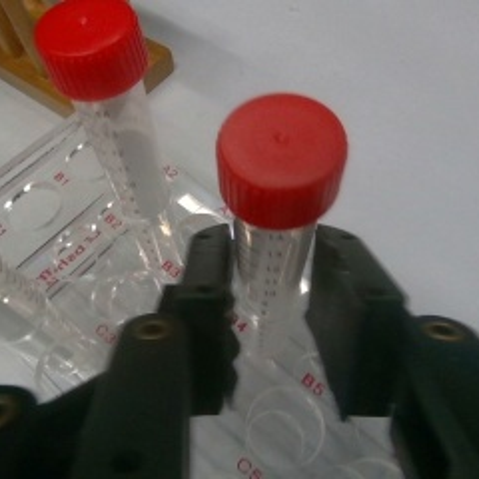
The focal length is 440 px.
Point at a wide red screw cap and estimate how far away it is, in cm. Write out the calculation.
Location: (90, 38)
Edges: (44, 63), (141, 33)
Size in the image = sqrt((141 - 44)^2 + (63 - 33)^2) = 102 px
Physical size ≈ 2.0 cm
Depth = focal length * physical size / size in the image = 440 * 2.0 / 102 = 8.6 cm
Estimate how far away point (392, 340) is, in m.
0.07
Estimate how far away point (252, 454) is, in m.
0.16
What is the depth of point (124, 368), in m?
0.06
